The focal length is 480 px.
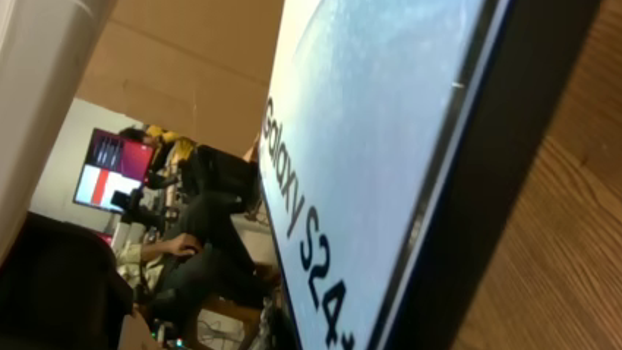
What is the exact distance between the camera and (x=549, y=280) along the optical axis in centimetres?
36.2

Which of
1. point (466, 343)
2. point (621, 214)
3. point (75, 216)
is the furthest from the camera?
point (75, 216)

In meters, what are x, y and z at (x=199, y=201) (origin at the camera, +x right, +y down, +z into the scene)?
(-0.601, 0.142, 2.592)

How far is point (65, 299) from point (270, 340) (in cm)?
23.0

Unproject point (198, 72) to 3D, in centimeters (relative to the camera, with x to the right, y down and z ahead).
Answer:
(-17.9, -16.4, 75.6)

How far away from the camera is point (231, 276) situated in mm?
2037

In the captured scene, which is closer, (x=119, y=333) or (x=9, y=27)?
(x=9, y=27)

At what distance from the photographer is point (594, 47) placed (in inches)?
15.28

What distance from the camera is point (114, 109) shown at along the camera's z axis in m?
0.781

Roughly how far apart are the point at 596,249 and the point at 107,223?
2468 mm

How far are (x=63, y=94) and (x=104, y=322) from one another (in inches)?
5.95

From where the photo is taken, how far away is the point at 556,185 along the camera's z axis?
1.254 ft

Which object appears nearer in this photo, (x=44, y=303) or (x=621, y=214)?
(x=44, y=303)

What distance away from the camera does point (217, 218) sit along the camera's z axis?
255.7cm

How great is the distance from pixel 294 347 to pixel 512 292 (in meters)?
0.361

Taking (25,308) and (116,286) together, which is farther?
(116,286)

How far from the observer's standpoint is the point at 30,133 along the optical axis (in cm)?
19.9

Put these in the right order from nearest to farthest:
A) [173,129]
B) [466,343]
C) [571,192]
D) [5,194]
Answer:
1. [5,194]
2. [571,192]
3. [466,343]
4. [173,129]

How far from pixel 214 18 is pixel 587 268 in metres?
0.588

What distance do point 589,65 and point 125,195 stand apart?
7.216 ft

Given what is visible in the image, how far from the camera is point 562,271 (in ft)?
1.161

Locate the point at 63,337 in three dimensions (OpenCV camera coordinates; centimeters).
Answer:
(-13.0, 8.6, 25.2)

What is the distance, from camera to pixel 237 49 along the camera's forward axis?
2.437 feet
